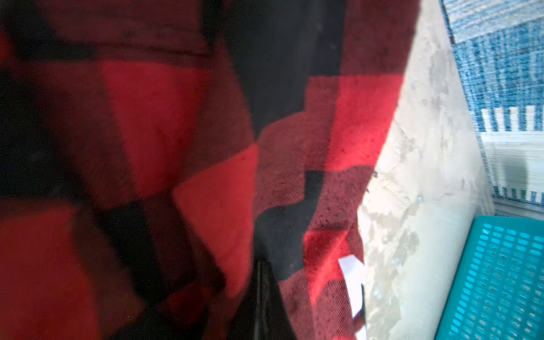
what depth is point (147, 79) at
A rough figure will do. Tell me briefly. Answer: Point (147, 79) sits about 6 centimeters away.
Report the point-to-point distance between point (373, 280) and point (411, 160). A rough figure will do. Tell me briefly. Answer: roughly 11 centimeters
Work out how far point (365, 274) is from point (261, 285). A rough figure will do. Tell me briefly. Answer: Just about 14 centimeters.
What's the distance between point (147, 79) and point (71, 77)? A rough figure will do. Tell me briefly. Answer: Roughly 2 centimeters in a straight line.
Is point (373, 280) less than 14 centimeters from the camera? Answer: No.
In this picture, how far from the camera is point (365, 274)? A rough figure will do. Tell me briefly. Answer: I'd say 17 centimeters.
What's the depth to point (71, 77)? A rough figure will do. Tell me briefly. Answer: It's 5 centimeters away.
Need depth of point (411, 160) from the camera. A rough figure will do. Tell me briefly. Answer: Point (411, 160) sits about 18 centimeters away.
